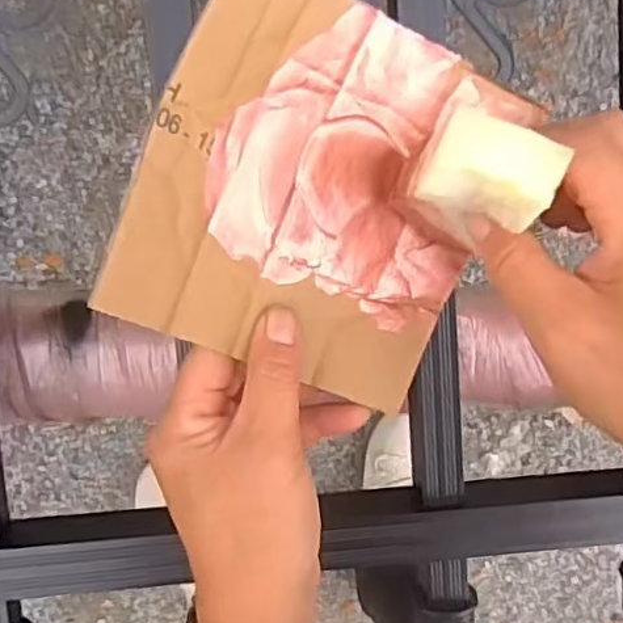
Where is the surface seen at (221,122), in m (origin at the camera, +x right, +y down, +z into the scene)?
(-0.036, -0.075, 0.295)

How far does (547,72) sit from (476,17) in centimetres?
70.1

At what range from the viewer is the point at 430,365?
44.9 cm

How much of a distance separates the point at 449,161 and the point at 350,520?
43.4cm

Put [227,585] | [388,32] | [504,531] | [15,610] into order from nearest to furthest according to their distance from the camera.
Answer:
[227,585] < [388,32] < [15,610] < [504,531]

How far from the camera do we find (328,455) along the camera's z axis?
1059 mm

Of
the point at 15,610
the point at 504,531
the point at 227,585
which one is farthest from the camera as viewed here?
the point at 504,531

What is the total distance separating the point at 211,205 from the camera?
30.0 cm

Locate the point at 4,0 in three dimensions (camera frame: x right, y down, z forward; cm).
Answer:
(-41.4, -42.0, 98.8)

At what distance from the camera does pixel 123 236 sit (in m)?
0.277

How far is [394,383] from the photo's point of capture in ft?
1.112

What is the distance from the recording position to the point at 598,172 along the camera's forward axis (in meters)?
0.259

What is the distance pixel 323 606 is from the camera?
42.66 inches

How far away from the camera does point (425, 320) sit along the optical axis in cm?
34.1

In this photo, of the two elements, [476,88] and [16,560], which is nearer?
[476,88]

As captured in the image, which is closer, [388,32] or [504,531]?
[388,32]

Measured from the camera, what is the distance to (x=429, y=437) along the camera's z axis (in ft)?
1.471

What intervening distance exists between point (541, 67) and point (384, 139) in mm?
826

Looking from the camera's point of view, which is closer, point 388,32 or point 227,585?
point 227,585

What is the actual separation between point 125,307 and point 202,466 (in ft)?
0.221

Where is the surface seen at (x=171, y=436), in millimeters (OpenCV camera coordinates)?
(-55, 49, 295)

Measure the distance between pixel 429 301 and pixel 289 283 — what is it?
0.066 metres

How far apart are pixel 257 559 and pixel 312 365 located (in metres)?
0.085
